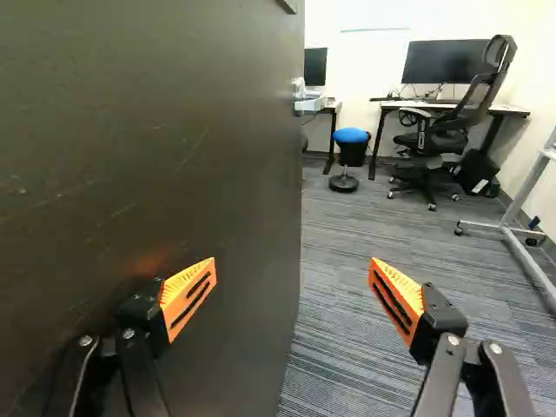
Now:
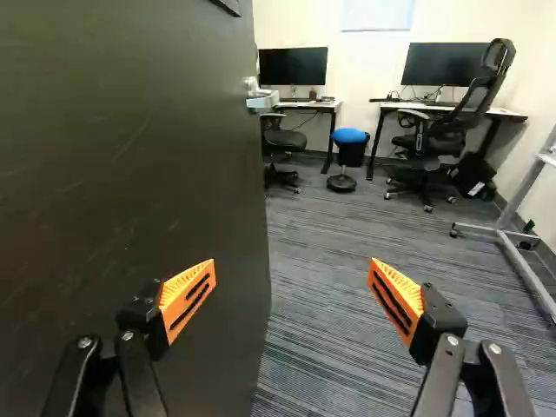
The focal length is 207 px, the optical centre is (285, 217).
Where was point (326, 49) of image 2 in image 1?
[325, 49]
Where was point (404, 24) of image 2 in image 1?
[403, 23]
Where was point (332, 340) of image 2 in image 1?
[338, 341]
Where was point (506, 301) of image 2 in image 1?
[512, 298]
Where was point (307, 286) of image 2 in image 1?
[312, 287]
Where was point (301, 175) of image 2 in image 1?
[303, 176]
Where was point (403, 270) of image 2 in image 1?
[407, 270]
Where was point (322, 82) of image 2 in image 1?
[322, 83]
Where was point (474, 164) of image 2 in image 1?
[477, 161]
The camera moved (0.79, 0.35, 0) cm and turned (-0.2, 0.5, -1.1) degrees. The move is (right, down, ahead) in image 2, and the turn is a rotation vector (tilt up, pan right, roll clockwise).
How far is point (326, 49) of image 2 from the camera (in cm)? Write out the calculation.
In image 1: (325, 49)
Lens distortion: small
Corrected for the turn = (325, 49) rotated by (0.2, -0.5, 1.1) degrees = (326, 49)
Disparity in x = 326 - 326 = 0 px, too small to triangulate
Depth ≈ 218.4 cm
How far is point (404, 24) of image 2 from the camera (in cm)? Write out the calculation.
In image 1: (403, 23)
Lens distortion: small
Corrected for the turn = (403, 23) rotated by (0.2, -0.5, 1.1) degrees = (405, 25)
Disparity in x = 405 - 404 = 1 px, too small to triangulate
Depth ≈ 207.1 cm
